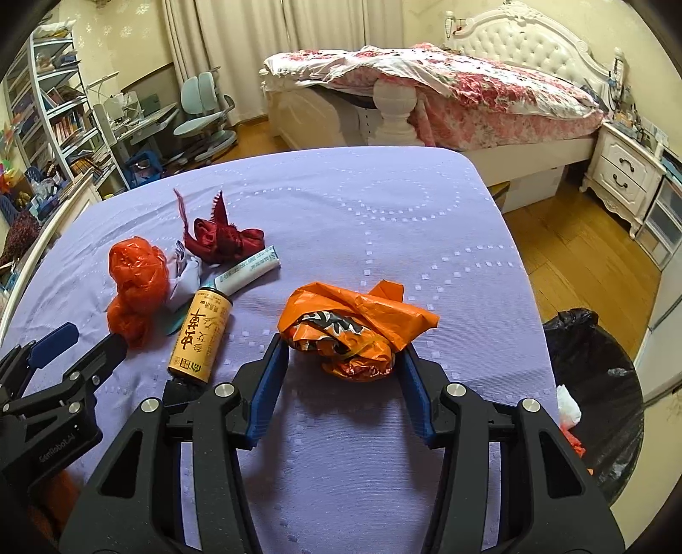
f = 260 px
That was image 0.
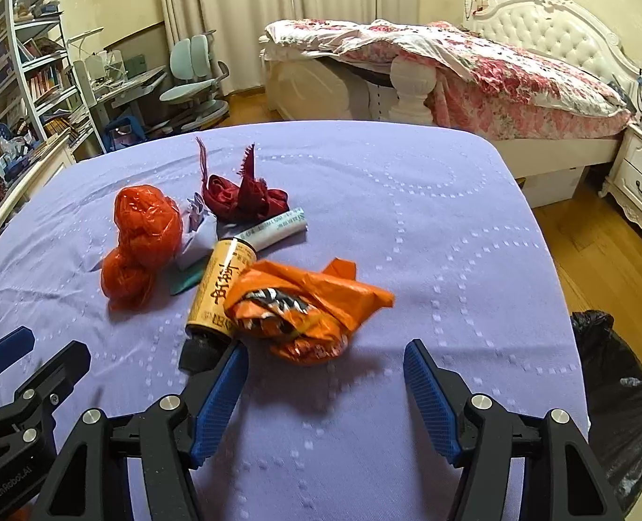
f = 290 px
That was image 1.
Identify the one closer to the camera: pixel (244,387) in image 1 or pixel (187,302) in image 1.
pixel (244,387) in image 1
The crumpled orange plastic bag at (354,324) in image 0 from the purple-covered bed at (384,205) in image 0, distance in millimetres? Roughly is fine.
approximately 126 mm
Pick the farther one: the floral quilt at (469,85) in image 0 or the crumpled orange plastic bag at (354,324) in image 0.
the floral quilt
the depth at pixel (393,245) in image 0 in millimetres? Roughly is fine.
approximately 169 mm
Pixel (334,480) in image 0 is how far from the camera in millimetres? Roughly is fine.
approximately 87 mm
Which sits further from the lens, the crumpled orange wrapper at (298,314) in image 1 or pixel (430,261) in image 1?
pixel (430,261) in image 1
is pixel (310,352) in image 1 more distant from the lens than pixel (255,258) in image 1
no
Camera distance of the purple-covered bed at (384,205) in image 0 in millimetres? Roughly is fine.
approximately 198 mm
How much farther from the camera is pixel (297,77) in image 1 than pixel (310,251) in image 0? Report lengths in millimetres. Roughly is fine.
1028 mm
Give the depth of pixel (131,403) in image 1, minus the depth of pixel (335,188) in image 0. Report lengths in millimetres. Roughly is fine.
-112 mm
